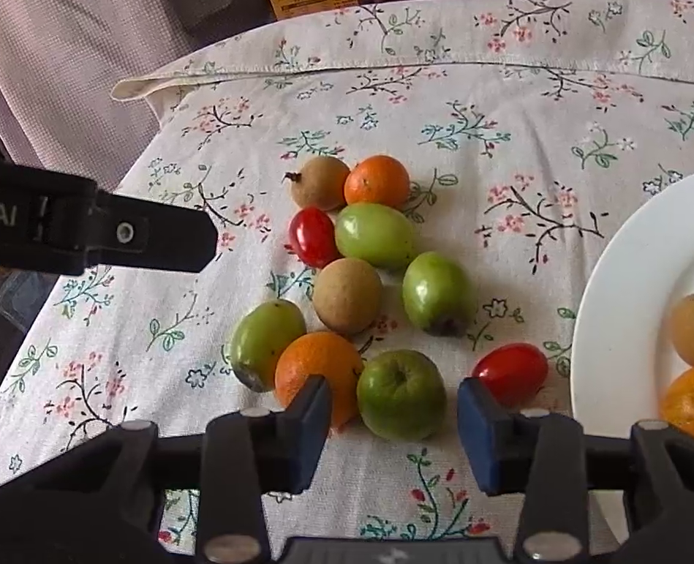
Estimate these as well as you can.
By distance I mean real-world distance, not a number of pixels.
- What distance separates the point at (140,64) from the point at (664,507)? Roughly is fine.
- 58 cm
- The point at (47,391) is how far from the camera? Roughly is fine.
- 24 cm
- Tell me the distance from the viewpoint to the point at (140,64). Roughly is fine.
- 51 cm
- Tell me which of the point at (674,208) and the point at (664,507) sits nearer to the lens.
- the point at (664,507)
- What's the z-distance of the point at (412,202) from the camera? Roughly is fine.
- 26 cm
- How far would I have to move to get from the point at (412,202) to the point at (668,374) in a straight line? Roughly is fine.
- 14 cm
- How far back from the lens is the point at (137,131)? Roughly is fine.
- 57 cm
